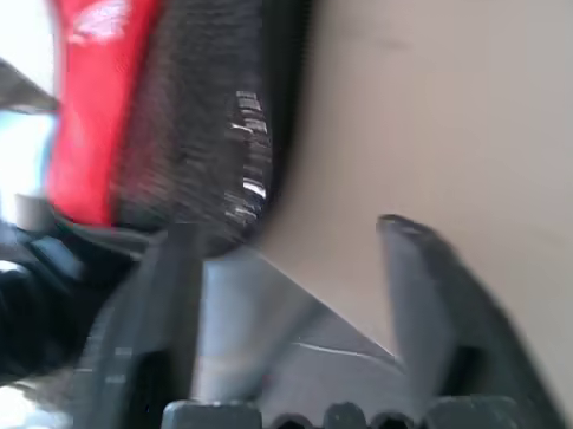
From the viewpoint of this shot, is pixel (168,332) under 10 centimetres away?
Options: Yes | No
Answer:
Yes
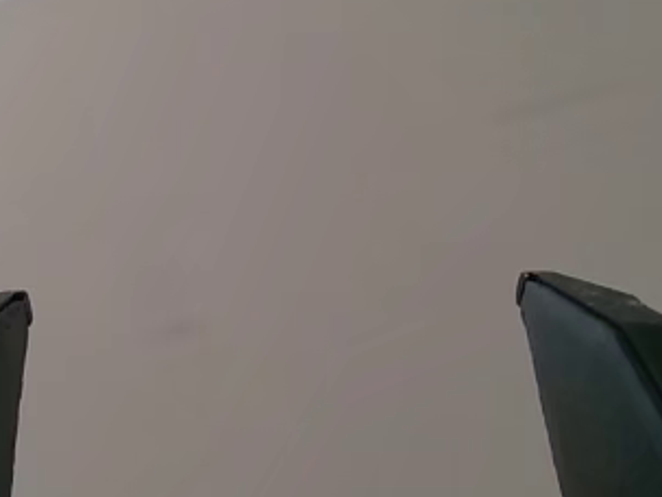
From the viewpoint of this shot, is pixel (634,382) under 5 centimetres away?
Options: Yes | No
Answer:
No
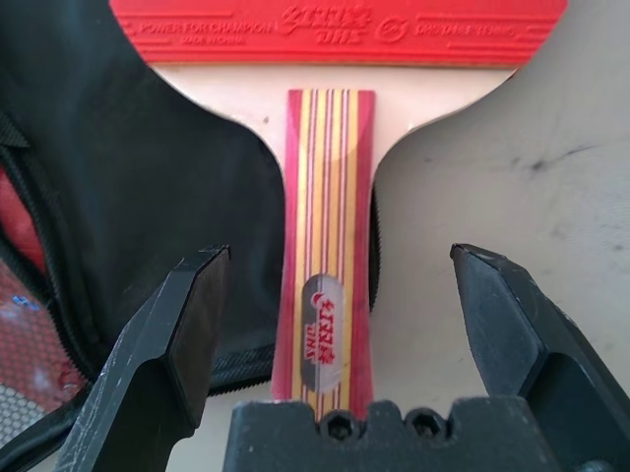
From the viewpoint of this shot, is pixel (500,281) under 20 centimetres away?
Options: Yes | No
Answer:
Yes
